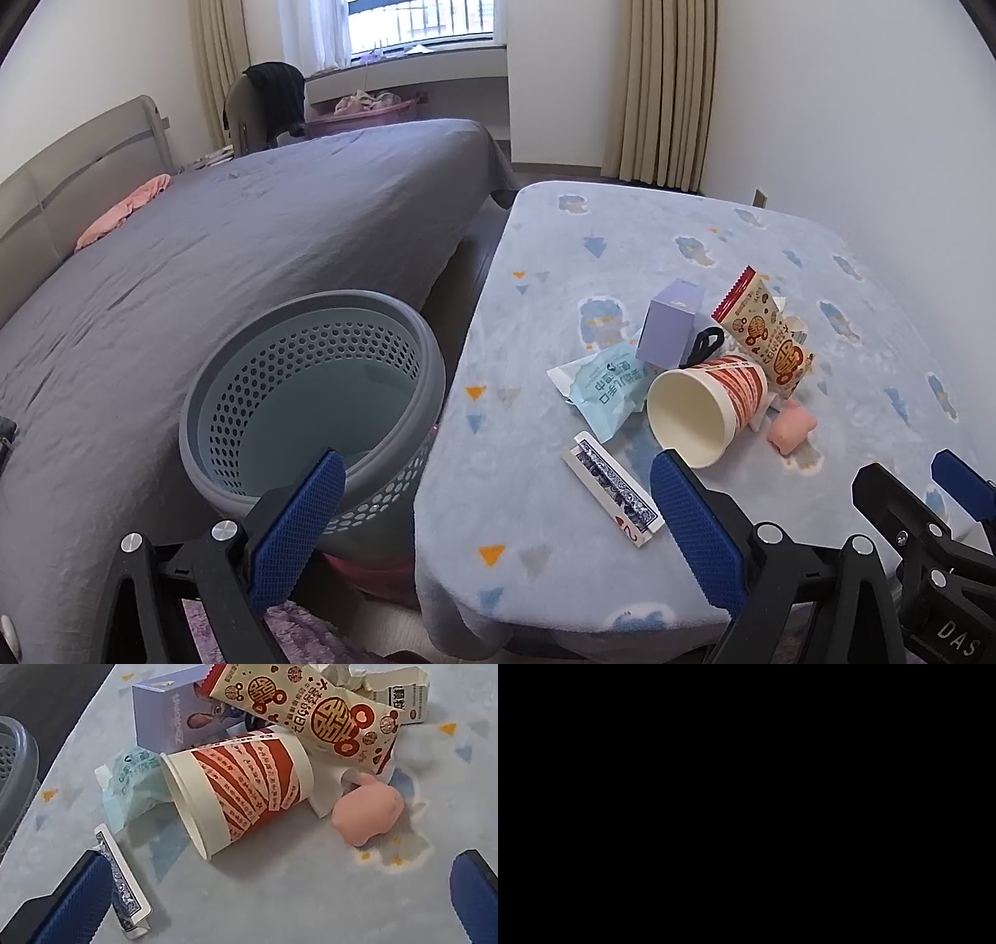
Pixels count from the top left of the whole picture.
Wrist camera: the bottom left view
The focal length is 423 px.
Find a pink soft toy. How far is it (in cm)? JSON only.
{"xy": [366, 810], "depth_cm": 24.9}
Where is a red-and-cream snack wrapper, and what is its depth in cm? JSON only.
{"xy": [307, 703], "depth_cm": 25.3}
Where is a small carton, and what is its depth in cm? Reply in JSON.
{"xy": [407, 697], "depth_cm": 31.4}
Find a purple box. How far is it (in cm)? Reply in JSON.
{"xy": [171, 714], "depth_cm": 25.4}
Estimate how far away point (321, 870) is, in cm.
24.8
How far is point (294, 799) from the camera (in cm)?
26.1
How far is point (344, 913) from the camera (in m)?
0.225
